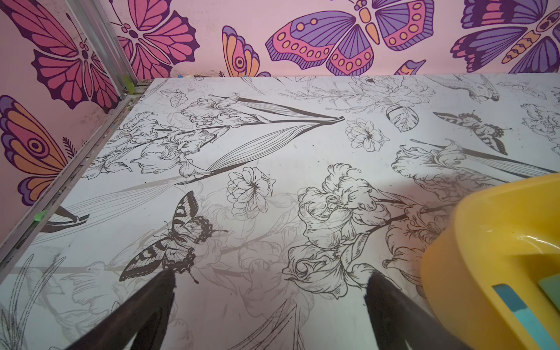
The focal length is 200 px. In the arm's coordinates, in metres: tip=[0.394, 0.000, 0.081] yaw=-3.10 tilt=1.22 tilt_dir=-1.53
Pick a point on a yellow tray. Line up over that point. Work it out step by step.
Yellow tray: at (496, 246)
Where the gripper would land: (276, 314)
Gap right in the picture ≈ 0.198 m
Gap up in the picture ≈ 0.045 m
Picture right, in the arm's axes = (cos(yaw), sin(yaw)) = (cos(-3.10), sin(-3.10)) = (-0.999, -0.042)
Picture up, in the arm's axes = (-sin(yaw), cos(yaw)) = (0.042, -0.999)
Move = gap right · picture right + gap up · picture up = 0.198 · (-0.999, -0.042) + 0.045 · (0.042, -0.999) = (-0.196, -0.053) m
Goal = tip + move = (0.394, 0.000) + (-0.196, -0.053) = (0.198, -0.053) m
Length of the move = √((-0.196)² + (-0.053)²) = 0.203 m
Lined up before the move (within 0.02 m)? 0.203 ≥ 0.02, so no
